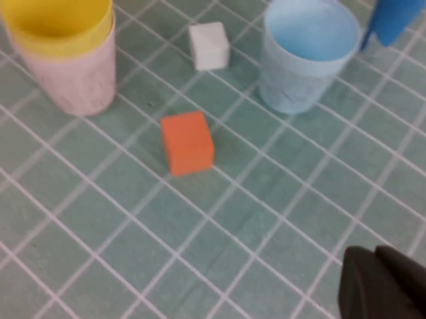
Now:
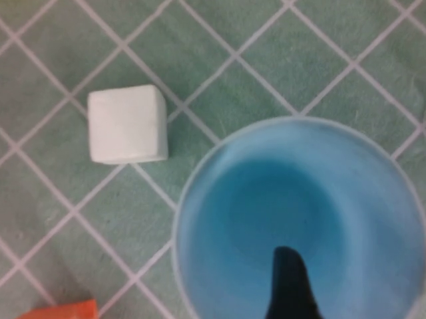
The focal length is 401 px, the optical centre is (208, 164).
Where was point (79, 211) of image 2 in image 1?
[183, 93]
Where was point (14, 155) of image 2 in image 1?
[140, 69]
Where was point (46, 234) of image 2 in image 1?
[165, 104]
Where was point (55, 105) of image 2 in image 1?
[160, 46]
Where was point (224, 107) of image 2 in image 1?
[252, 45]
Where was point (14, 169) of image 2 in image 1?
[141, 75]
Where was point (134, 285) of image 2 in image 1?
[221, 125]
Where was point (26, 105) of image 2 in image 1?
[144, 47]
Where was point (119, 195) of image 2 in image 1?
[203, 84]
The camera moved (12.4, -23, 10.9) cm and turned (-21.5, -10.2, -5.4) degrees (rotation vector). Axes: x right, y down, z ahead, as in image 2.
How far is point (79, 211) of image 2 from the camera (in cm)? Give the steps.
Same point in image 1: (183, 93)
Lens distortion: small
With the camera's turn undone = (183, 93) rotated by (21.5, 10.2, 5.4) degrees = (273, -82)
Shift in y = -82 - 211 = -293 px
Pixels from centre = -82 - 164 = -246 px
Depth = (focal length · move down - pixels from centre · move ahead) / shift = (401 · (-23) - (-246) · 10.9) / (-293) = (-9223 - (-2681.4)) / (-293) = -6541.6 / (-293) = 22.3 cm
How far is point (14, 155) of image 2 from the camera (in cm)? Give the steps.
Same point in image 1: (140, 69)
Lens distortion: small
With the camera's turn undone = (140, 69) rotated by (21.5, 10.2, 5.4) degrees = (226, -116)
Shift in y = -116 - 155 = -271 px
Pixels from centre = -116 - 164 = -280 px
Depth = (focal length · move down - pixels from centre · move ahead) / shift = (401 · (-23) - (-280) · 10.9) / (-271) = (-9223 - (-3052)) / (-271) = -6171 / (-271) = 22.8 cm
